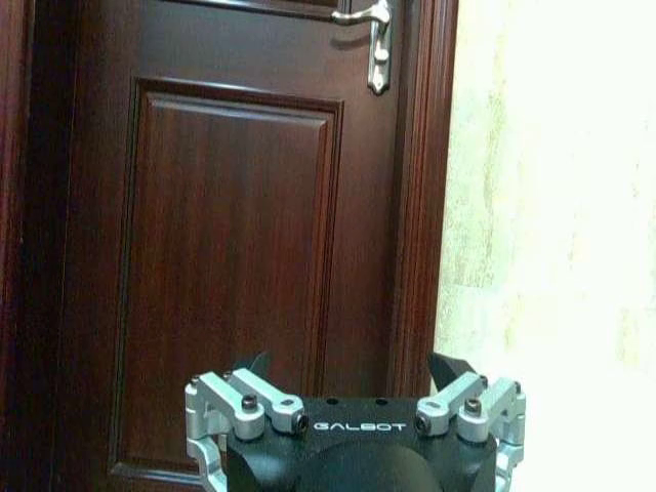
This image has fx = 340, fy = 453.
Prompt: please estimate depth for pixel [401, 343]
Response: Somewhere near 60.9 cm.

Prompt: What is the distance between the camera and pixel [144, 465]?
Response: It's about 73.7 cm away.

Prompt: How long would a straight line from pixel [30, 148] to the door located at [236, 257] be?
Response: Somewhere around 40.4 cm.

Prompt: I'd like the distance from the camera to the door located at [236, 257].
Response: Depth: 73.0 cm.

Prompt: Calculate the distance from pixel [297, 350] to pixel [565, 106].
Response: Roughly 63.9 cm.

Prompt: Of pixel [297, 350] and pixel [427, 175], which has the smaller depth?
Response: Pixel [427, 175] is the nearer one.

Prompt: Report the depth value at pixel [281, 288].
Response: 73.1 cm or so.

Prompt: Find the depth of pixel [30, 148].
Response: 62.6 cm.

